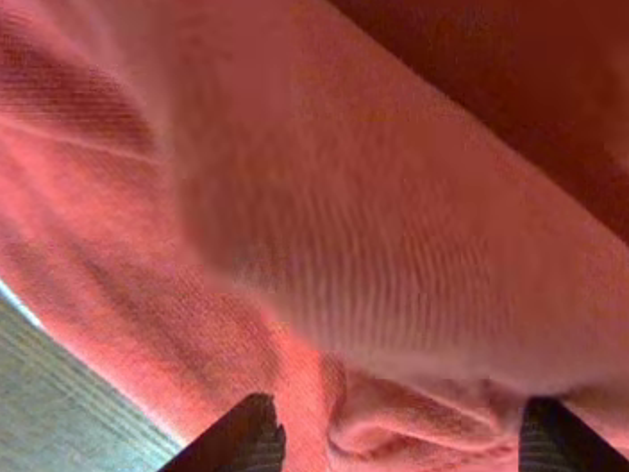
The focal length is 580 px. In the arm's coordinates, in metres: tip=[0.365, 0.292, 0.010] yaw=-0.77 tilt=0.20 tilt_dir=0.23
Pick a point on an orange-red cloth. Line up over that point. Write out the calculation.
Orange-red cloth: at (549, 161)
Going straight down, the gripper lands at: (397, 425)
Gap right in the image ≈ 0.023 m
Gap up in the image ≈ 0.044 m
Image right, in the arm's axes = (cos(yaw), sin(yaw)) = (cos(-0.77), sin(-0.77)) = (0.718, -0.696)
Image up, in the arm's axes = (-sin(yaw), cos(yaw)) = (0.696, 0.718)
Move = gap right × image right + gap up × image up = 0.023 × (0.718, -0.696) + 0.044 × (0.696, 0.718) = (0.047, 0.016) m
Target = tip + move = (0.365, 0.292) + (0.047, 0.016) = (0.412, 0.308) m
Length of the move = √(0.047² + 0.016²) = 0.050 m
Lined up to begin with (within 0.02 m)? 0.050 ≥ 0.02, so no
